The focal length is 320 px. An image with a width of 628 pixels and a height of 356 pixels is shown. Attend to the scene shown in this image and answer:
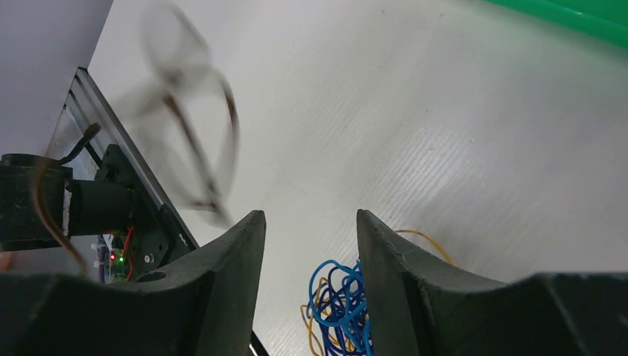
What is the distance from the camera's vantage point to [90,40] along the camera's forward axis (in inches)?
20.99

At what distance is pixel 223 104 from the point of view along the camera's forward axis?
0.321 m

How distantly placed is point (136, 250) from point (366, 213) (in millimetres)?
334

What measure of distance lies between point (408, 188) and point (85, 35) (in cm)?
59.1

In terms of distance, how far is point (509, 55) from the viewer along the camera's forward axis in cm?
18.3

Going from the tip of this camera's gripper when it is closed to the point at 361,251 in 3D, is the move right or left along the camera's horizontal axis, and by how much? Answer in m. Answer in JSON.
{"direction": "right", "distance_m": 0.022}

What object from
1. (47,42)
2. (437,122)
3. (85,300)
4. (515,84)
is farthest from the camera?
(47,42)

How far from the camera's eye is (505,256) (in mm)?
177

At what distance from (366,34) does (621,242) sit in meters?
0.193

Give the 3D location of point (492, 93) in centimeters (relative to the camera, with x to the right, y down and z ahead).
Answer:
(10.6, -5.0, 18.6)

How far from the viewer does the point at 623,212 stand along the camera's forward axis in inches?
5.97

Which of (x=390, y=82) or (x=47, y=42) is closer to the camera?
(x=390, y=82)

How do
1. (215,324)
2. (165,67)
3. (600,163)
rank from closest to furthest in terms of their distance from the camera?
(215,324), (600,163), (165,67)

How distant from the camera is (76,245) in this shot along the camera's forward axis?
48.6 cm

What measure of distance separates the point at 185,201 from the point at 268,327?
162 mm

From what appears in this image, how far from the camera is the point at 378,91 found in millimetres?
228

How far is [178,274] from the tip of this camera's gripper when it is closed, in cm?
8.1

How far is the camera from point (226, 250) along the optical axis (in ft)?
0.310

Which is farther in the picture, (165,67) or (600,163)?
(165,67)

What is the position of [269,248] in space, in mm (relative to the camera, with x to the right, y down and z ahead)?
(-37, 59, 274)

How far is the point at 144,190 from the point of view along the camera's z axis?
0.379m

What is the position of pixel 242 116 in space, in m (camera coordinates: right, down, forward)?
(-0.066, -0.059, 0.304)

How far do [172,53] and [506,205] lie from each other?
0.381 m

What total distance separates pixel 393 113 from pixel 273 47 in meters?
0.135

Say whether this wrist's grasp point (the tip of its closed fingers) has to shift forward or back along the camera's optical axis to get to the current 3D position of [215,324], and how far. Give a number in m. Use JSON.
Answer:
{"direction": "back", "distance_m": 0.076}

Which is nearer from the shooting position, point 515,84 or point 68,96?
point 515,84

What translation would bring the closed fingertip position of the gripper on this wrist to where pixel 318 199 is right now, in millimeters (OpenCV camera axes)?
(6, -1, 100)
